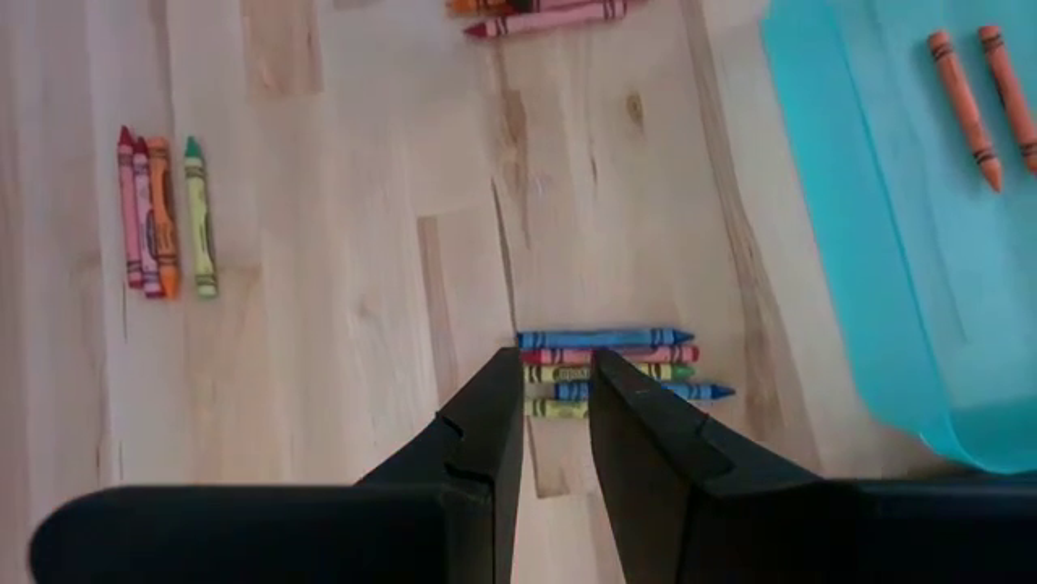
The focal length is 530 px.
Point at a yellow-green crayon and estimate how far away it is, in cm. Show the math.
Location: (206, 286)
Edge pixels: (190, 137), (208, 298)
Size in the image = √((208 - 190)² + (298 - 137)²) = 162 px
Actual size ≈ 9.2 cm
Depth = focal length × actual size / size in the image = 530 × 9.2 / 162 = 30.1 cm
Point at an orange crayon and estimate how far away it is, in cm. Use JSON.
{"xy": [951, 73], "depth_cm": 27.8}
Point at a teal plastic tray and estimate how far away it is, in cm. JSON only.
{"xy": [927, 240], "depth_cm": 27.7}
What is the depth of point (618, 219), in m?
0.283
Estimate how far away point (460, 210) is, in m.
0.286
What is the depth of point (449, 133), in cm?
29.1
